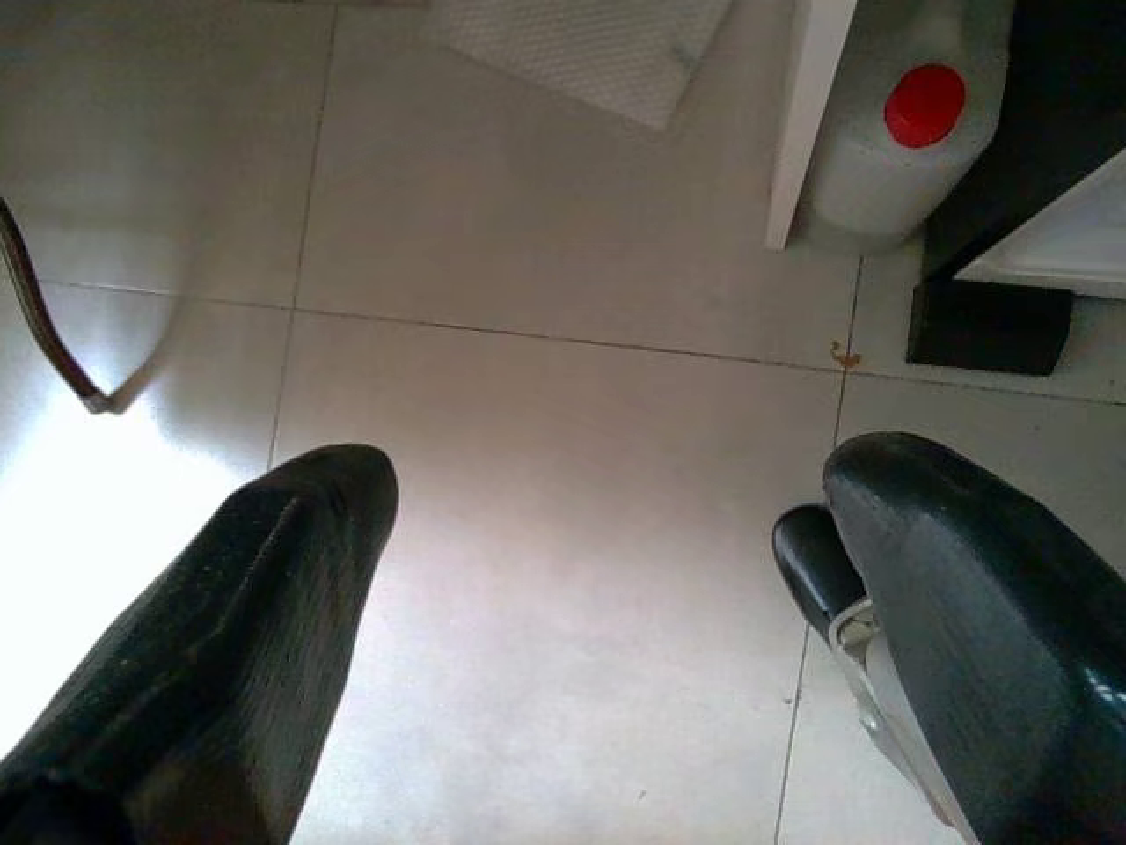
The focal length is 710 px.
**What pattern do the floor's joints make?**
Thin dark lines cross the pale floor in a grid of large tiles.

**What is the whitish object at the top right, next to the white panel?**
A plastic jug

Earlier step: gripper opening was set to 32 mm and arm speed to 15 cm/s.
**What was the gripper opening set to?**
32 mm

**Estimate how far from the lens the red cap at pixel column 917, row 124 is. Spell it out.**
Forty-one centimetres.

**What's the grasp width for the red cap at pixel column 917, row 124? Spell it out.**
Four centimetres.

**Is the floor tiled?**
Yes, it is.

